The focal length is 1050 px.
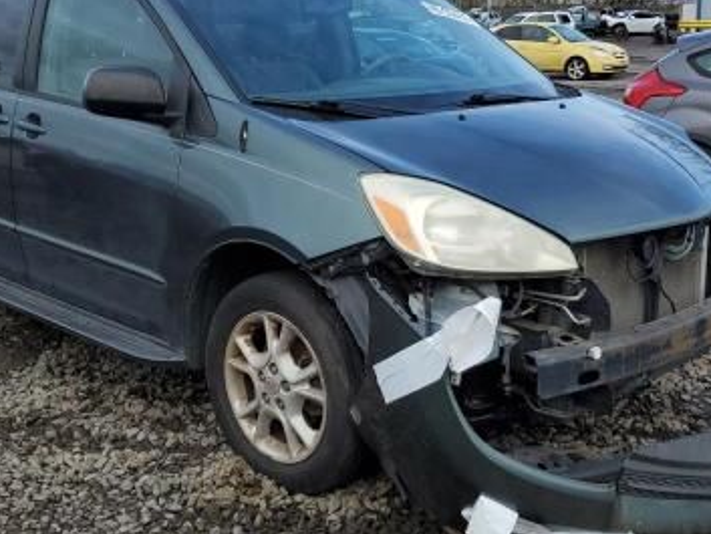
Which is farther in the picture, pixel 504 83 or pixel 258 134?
pixel 504 83

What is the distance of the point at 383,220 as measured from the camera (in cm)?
303

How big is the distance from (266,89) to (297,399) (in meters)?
1.08

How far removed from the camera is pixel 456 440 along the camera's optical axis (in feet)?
8.92

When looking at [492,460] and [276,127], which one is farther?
[276,127]

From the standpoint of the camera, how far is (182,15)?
376cm

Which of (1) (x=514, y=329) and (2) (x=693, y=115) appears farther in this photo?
(2) (x=693, y=115)

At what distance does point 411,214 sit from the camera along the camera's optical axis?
3.02 metres

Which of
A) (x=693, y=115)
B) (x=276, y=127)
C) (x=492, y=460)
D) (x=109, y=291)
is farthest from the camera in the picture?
(x=693, y=115)

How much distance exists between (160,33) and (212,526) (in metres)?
1.75

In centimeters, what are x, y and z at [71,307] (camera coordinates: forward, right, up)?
(429, -116, -16)

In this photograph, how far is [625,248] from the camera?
3.26 meters

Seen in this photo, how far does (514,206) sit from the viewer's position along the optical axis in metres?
3.07

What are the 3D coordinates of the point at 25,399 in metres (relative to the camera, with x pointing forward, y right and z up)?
(4.41, -1.39, -0.56)

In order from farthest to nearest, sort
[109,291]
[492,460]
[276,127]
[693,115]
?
1. [693,115]
2. [109,291]
3. [276,127]
4. [492,460]

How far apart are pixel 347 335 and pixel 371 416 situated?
0.33m

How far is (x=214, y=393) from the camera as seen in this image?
3.66m

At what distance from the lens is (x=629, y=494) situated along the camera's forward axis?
2.75 m

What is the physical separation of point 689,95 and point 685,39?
619 mm

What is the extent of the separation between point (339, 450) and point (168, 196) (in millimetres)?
1107

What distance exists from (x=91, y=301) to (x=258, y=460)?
1.09 meters

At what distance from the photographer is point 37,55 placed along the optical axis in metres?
4.37

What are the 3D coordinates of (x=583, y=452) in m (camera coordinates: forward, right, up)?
(3.74, 0.81, -0.66)
